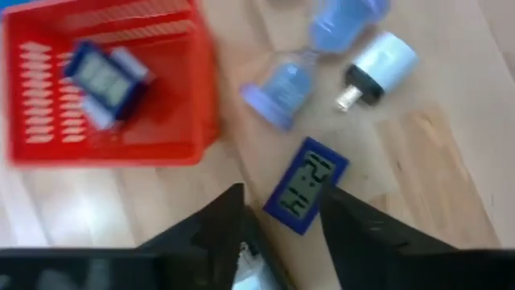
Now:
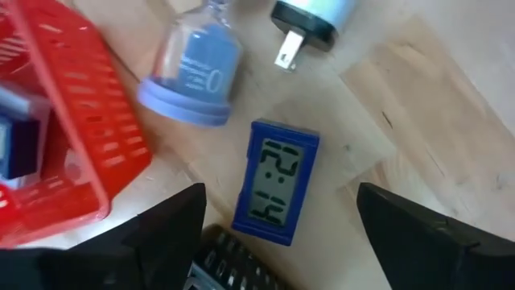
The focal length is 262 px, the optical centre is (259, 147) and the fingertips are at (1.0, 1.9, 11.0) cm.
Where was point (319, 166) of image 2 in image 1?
[340, 184]
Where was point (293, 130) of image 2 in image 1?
[332, 151]
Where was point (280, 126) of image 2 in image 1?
[324, 145]
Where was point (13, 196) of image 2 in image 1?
[94, 134]
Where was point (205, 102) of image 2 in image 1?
[285, 112]
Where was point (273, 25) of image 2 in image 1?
[340, 77]
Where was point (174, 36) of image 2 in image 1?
[278, 63]
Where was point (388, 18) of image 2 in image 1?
[418, 99]
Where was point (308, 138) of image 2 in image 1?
[341, 159]
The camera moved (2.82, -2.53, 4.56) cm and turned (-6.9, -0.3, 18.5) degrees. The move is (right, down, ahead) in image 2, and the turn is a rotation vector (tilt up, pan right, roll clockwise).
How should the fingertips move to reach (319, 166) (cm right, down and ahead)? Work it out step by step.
In image 1: (340, 184)
Lens distortion: small
With the camera's turn undone = (340, 184) rotated by (6.9, 0.3, -18.5) degrees = (344, 125)
Parallax in y = 125 − 166 = -41 px
Pixels from centre = 125 − 147 = -22 px
Depth = (focal length × move down − pixels from centre × move ahead) / parallax = (262 × (-2.53) − (-22) × 4.56) / (-41) = (-662.86 − (-100.32)) / (-41) = -562.54 / (-41) = 13.7 cm
Right of the camera = (x − centre x) × depth / focal length = (319 − 259) × 13.7 / 262 = 3.1 cm
Down from the camera = (y − centre y) × depth / focal length = (166 − 147) × 13.7 / 262 = 1.0 cm
From the fingertips = (right, down, depth) − fingertips = (3.1, 1.0, 13.7) − (1.0, 1.9, 11.0) = (2.1, -0.9, 2.7) cm
Is that point where the fingertips would close? no
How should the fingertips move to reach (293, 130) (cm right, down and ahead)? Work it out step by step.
In image 1: (332, 151)
Lens distortion: small
With the camera's turn undone = (332, 151) rotated by (6.9, 0.3, -18.5) degrees = (327, 96)
Parallax in x = 327 − 293 = 34 px
Pixels from centre = 327 − 259 = 68 px
Depth = (focal length × move right − pixels from centre × move ahead) / parallax = (262 × 2.82 − 68 × 4.56) / 34 = (738.84 − 310.08) / 34 = 428.76 / 34 = 12.6 cm
Right of the camera = (x − centre x) × depth / focal length = (293 − 259) × 12.6 / 262 = 1.6 cm
Down from the camera = (y − centre y) × depth / focal length = (130 − 147) × 12.6 / 262 = -0.8 cm
From the fingertips = (right, down, depth) − fingertips = (1.6, -0.8, 12.6) − (1.0, 1.9, 11.0) = (0.6, -2.7, 1.6) cm
Is that point where the fingertips would close? no
